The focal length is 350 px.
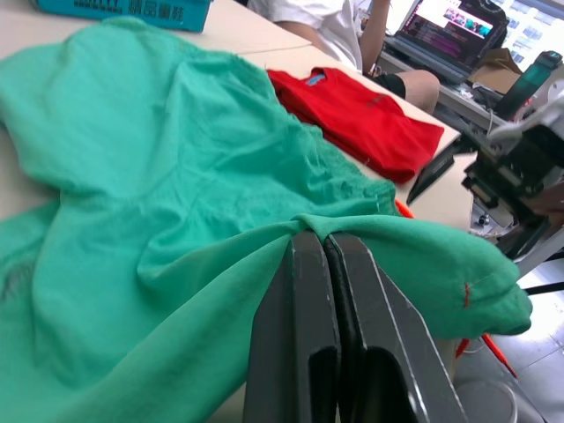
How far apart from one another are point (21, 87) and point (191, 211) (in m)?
0.149

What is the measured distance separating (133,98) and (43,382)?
0.758 ft

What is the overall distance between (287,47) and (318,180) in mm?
547

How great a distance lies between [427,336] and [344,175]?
268mm

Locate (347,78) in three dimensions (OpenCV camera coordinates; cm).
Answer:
(11.2, -22.2, 58.1)

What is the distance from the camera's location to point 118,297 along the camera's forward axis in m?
0.177

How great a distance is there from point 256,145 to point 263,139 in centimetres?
1.2

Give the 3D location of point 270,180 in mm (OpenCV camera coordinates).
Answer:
(-9, -27, 304)

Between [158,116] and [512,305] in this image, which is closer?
[512,305]

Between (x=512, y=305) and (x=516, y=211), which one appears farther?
(x=516, y=211)

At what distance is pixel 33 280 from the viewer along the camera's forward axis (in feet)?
0.535

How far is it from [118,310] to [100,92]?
193 millimetres

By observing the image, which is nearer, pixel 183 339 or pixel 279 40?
pixel 183 339

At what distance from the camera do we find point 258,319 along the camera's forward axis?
6.4cm

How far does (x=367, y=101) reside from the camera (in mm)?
541

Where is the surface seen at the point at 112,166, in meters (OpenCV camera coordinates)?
(-0.112, -0.030, 0.231)

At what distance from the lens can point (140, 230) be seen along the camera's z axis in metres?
0.208

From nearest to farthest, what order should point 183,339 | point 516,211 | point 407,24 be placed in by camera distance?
point 183,339
point 516,211
point 407,24

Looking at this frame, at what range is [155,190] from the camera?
0.232m

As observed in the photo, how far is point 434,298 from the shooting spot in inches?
4.14

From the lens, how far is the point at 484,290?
0.350 feet

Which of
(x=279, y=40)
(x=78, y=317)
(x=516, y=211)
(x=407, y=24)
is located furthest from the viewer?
(x=407, y=24)

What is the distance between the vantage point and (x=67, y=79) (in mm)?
268
